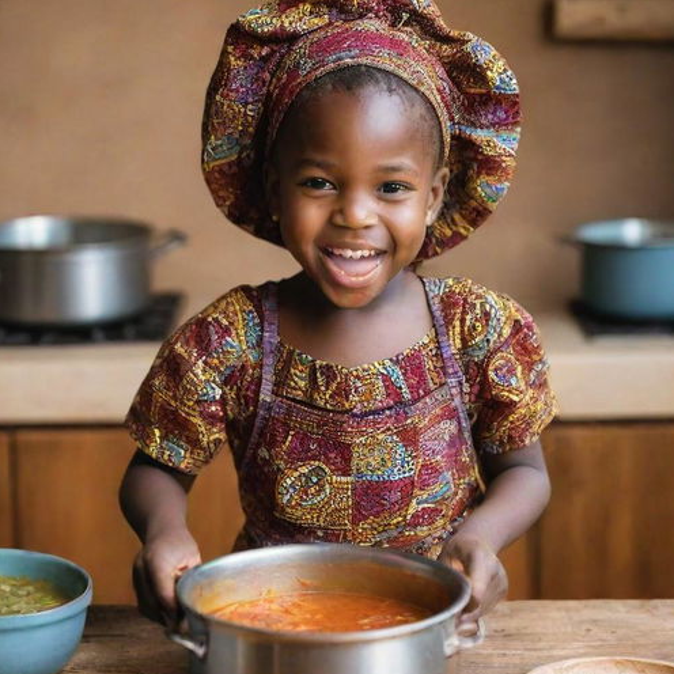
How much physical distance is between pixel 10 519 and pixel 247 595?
165cm

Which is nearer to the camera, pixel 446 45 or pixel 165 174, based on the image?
pixel 446 45

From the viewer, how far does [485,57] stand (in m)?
1.64

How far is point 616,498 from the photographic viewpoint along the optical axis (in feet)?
9.60

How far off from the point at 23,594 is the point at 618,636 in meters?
0.62

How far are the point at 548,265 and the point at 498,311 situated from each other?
1.68 meters

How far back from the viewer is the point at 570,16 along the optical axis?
10.5 feet

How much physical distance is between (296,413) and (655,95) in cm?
189

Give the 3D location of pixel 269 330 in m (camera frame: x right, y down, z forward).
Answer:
(-0.08, -0.01, 1.71)

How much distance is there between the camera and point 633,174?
132 inches

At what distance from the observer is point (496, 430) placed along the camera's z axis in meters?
1.72

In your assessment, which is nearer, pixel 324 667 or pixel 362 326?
pixel 324 667

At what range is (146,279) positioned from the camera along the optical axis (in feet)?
10.1

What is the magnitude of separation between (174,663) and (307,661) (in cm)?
37

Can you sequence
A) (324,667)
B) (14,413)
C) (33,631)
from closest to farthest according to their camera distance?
(324,667), (33,631), (14,413)

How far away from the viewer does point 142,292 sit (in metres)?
3.05

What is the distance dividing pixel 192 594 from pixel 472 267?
2.13 m

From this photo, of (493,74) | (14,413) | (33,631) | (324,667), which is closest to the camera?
(324,667)

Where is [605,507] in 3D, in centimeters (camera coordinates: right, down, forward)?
(53, 34, 293)

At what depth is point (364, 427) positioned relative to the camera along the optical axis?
1.69 meters

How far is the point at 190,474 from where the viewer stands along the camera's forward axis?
5.55 ft

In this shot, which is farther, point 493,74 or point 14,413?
point 14,413

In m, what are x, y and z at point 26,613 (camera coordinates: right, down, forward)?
(-0.30, 0.27, 1.42)
